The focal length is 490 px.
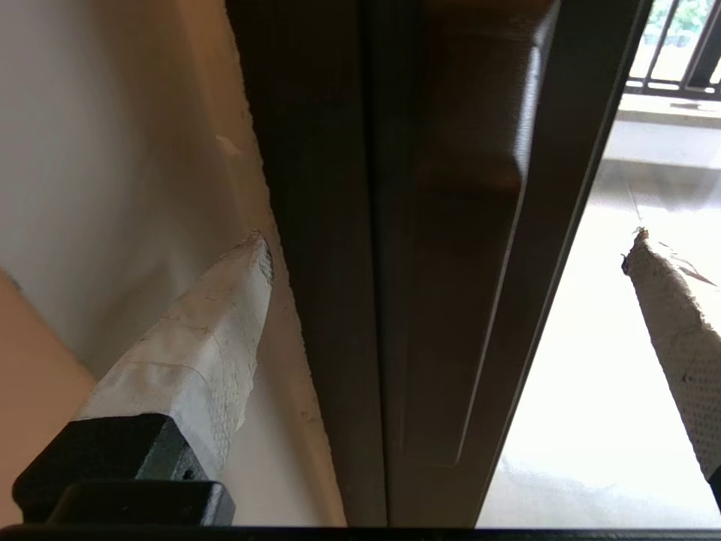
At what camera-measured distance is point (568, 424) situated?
1.169 meters

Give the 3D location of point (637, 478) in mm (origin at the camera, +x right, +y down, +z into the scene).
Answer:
(647, 486, 1060)

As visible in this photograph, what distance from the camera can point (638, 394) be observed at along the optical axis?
118.9 centimetres

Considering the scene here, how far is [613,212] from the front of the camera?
161.9cm

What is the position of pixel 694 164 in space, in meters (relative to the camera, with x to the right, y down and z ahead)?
(1.230, -0.390, 1.667)

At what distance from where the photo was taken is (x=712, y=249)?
1.458 m

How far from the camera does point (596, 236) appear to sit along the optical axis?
5.115 ft

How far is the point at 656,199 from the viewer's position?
5.342 ft

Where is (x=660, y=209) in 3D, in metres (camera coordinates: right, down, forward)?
(1.052, -0.215, 1.600)

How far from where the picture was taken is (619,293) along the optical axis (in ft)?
4.578

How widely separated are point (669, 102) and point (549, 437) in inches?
50.62

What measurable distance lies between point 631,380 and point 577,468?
0.293m

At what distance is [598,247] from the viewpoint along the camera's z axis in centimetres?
152.5

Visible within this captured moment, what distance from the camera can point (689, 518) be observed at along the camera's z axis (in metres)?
0.981
